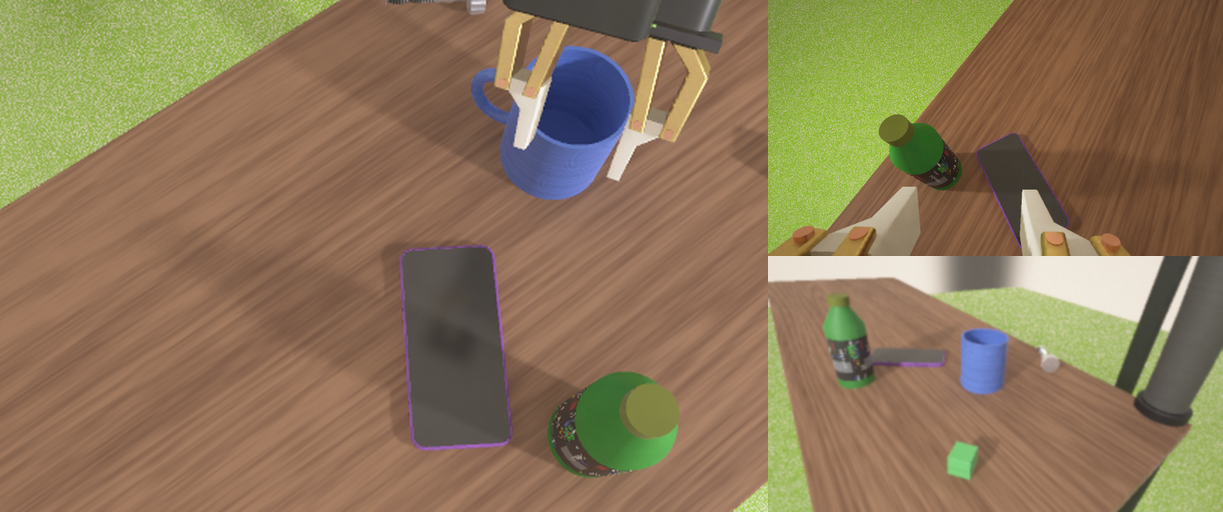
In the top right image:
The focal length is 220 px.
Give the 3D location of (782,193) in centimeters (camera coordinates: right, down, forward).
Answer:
(-136.0, 42.0, 140.0)

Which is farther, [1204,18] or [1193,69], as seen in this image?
[1204,18]

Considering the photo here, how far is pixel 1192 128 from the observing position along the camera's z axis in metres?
0.33

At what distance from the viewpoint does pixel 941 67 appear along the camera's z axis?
173.8 centimetres

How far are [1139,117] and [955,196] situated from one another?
311 millimetres

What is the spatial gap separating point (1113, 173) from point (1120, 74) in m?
0.18

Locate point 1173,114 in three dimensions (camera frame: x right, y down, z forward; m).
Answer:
(0.279, -0.022, 0.348)

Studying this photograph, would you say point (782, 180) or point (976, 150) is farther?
point (782, 180)

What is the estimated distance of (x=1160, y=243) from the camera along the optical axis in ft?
0.90

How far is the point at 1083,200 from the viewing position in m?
0.31

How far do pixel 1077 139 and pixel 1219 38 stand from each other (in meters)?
0.34

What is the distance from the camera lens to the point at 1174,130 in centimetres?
33.6

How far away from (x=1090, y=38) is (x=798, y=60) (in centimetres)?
255.0

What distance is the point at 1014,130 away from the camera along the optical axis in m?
0.37

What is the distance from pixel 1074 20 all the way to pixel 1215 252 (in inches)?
17.21

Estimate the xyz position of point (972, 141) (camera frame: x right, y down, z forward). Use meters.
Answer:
(-0.038, 0.023, 0.365)

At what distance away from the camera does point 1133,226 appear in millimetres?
285

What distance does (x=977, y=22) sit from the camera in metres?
1.94

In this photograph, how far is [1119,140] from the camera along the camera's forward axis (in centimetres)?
33.8

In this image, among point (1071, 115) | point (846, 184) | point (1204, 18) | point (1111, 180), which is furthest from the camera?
point (846, 184)

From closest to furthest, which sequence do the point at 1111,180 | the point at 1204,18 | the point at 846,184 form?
the point at 1111,180 < the point at 1204,18 < the point at 846,184

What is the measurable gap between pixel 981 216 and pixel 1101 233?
0.518 feet
